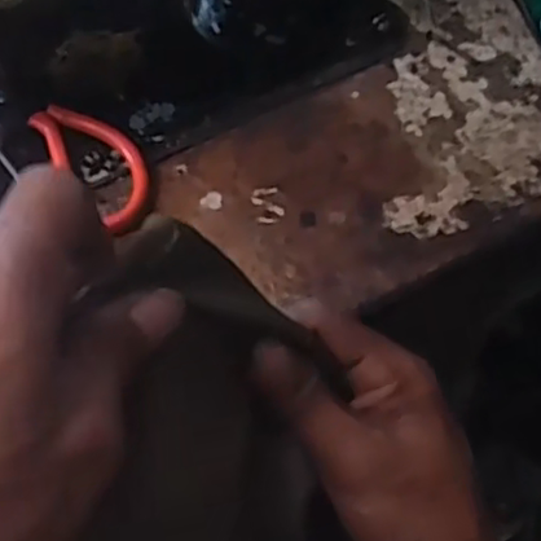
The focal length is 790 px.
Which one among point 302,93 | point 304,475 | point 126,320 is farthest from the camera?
point 302,93

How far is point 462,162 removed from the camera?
482 mm

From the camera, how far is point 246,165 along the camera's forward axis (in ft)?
1.593

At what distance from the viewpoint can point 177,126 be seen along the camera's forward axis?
1.640 feet

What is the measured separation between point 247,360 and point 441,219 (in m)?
0.216

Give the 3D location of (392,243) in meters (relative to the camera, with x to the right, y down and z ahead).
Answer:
(0.070, -0.014, 0.453)

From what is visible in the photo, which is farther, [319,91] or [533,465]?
[533,465]

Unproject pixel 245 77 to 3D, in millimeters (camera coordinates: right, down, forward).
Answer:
(-16, -121, 518)

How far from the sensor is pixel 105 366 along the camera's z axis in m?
0.226

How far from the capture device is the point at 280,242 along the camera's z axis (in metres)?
0.454

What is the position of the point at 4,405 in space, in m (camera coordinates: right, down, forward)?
(-0.064, 0.033, 0.191)

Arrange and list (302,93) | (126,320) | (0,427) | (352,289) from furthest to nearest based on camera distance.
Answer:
1. (302,93)
2. (352,289)
3. (126,320)
4. (0,427)

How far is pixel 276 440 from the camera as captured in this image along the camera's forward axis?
11.40 inches

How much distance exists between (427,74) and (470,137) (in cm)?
5.7

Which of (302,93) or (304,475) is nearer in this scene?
(304,475)

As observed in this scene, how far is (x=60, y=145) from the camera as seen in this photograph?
48.1 centimetres

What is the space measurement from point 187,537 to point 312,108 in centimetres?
32.5

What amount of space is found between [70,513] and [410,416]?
0.486ft

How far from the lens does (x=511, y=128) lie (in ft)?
1.623

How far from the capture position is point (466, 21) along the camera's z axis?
54.1 cm

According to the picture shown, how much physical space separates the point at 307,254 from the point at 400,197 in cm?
6.7

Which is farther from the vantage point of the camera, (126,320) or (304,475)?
(304,475)

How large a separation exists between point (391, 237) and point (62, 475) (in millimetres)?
294
